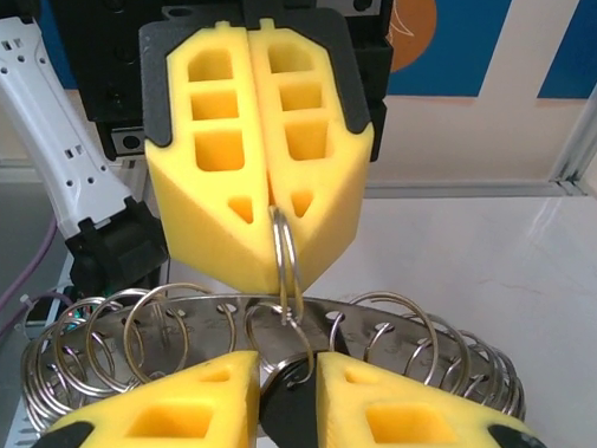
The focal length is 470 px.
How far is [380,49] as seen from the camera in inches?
5.84

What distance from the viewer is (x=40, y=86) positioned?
39.6cm

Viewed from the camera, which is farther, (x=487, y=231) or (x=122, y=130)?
(x=487, y=231)

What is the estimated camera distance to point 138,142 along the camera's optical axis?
161mm

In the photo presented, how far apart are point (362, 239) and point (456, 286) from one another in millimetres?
140

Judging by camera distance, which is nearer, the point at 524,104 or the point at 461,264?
the point at 461,264

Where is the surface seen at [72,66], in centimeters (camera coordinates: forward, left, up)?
(13.1, 6.6, 4.6)

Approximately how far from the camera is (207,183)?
92mm

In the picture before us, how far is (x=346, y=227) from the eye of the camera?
0.344ft

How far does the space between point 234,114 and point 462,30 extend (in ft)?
2.266

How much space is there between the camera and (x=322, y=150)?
106 mm

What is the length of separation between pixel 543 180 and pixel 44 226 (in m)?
0.871

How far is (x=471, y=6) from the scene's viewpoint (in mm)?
665

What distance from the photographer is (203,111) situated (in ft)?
0.340

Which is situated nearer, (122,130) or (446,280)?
(122,130)

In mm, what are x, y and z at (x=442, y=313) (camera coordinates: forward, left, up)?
(576, -176, -109)

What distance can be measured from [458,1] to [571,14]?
0.188 m

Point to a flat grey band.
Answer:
[216, 312]
